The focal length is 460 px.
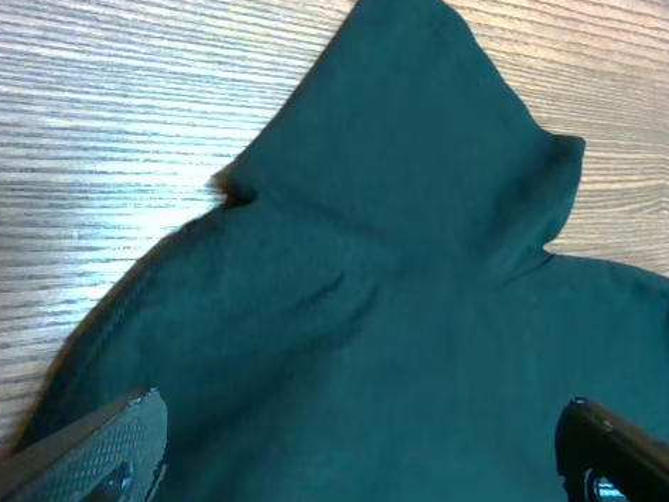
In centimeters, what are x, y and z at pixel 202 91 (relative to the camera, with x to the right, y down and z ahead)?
(-5.0, -6.1, 17.9)

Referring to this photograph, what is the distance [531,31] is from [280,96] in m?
0.179

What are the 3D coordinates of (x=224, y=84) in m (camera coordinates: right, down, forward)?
(-0.043, -0.065, 0.183)

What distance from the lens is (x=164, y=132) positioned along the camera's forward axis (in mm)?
171

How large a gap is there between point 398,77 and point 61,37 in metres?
0.138

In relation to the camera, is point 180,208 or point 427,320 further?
point 427,320

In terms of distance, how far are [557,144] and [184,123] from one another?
0.710 ft

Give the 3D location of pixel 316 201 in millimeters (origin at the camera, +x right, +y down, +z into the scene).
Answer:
(-7, -21, 194)

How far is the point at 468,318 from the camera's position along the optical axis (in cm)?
22.9

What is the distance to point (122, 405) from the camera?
84 millimetres

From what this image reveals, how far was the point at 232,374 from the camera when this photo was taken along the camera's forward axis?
174mm

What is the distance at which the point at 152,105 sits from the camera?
170 millimetres

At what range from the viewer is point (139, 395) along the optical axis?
8.9 cm

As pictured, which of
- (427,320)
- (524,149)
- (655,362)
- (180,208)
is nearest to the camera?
(180,208)

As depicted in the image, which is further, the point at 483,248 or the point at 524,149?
the point at 524,149

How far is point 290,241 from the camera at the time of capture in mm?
186

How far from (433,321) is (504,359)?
0.175 feet

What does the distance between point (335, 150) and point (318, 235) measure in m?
0.039

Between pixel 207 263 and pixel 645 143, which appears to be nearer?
pixel 207 263

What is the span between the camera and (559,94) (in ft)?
0.924

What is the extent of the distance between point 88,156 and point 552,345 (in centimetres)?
24.7

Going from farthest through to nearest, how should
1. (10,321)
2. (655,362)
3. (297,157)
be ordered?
1. (655,362)
2. (297,157)
3. (10,321)

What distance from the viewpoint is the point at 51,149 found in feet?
0.507
